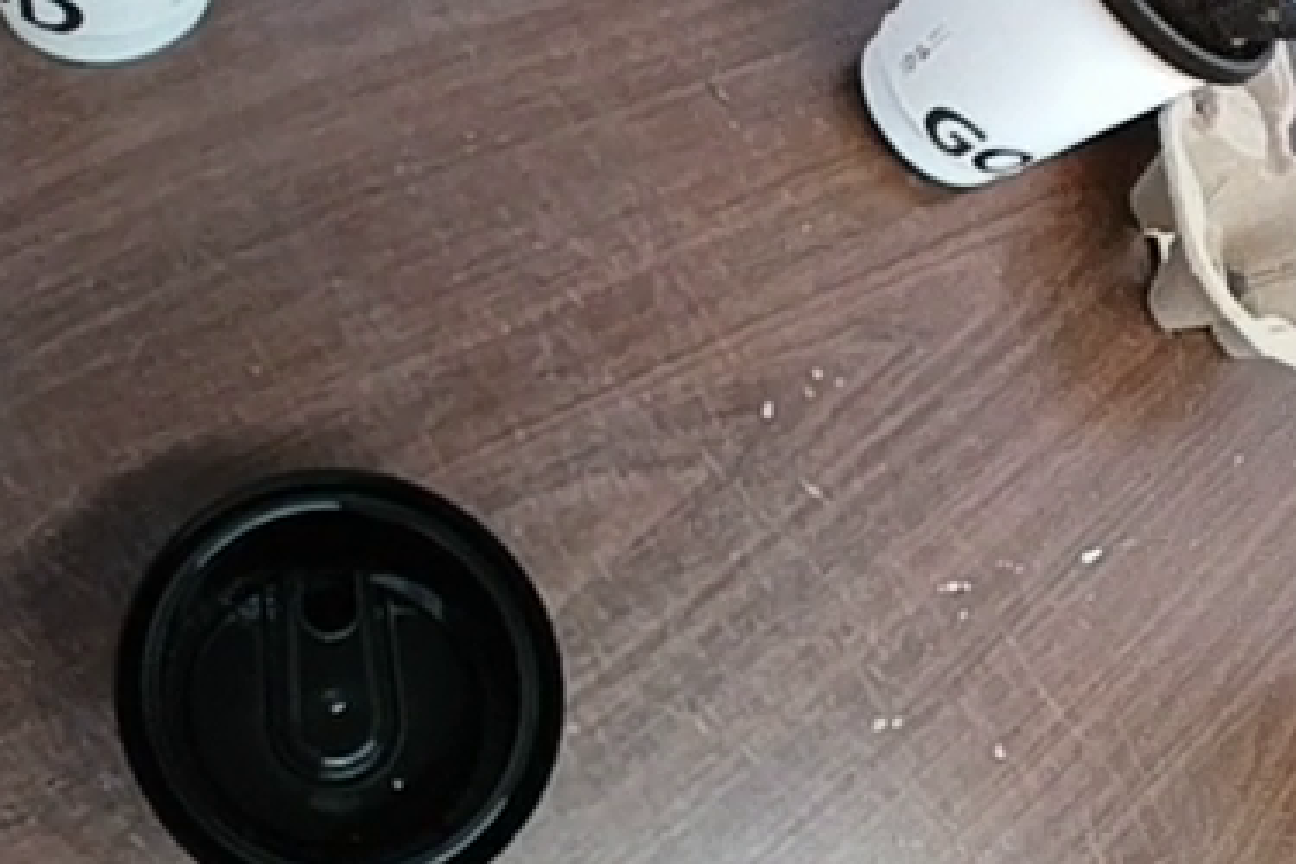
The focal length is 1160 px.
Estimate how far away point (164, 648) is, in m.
0.218
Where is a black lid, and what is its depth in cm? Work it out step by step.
Pixel: (340, 658)
Endpoints: (119, 691), (561, 691)
Apparent size = 561 - 119 = 442 px
Physical size ≈ 8.8 cm
Distance = focal length · physical size / apparent size = 1160 · 8.8 / 442 = 23.1 cm
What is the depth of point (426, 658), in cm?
25.0
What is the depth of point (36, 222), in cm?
25.7
